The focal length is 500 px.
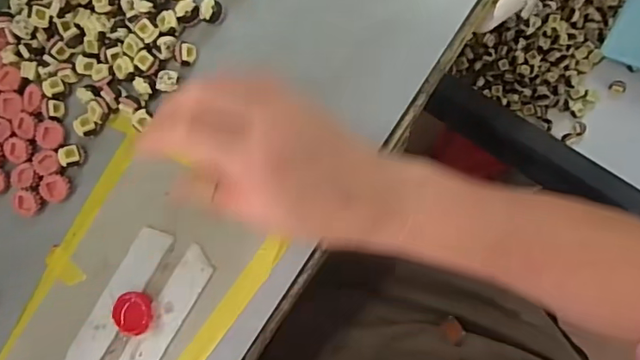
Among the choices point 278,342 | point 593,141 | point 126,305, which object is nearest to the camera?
point 126,305

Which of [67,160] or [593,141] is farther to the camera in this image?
[593,141]

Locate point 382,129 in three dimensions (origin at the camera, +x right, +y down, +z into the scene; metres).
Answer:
(0.039, -0.031, 0.319)

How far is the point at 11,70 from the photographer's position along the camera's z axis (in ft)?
1.163

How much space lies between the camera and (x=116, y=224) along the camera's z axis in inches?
13.31

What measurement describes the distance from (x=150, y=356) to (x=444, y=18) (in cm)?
29.1

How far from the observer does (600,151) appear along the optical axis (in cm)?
60.3

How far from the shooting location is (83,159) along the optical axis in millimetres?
345

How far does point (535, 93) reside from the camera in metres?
0.612

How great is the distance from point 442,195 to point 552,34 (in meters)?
0.420

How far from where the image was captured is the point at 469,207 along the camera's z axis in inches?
10.74

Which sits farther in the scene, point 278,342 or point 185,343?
point 278,342

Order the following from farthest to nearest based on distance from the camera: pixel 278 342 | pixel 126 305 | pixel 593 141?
pixel 593 141
pixel 278 342
pixel 126 305

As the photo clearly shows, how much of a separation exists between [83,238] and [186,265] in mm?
81

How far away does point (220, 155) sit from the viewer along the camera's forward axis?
249 mm

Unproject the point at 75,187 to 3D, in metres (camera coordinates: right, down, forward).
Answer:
(-0.175, 0.005, 0.346)

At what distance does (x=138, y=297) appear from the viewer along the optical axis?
1.049 ft

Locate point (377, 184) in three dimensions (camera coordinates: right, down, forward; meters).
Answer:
(0.030, 0.003, 0.266)

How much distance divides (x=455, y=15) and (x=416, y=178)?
0.122 metres

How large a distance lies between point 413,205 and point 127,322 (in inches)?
7.90

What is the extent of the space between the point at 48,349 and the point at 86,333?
0.105 feet

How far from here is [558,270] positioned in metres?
0.280
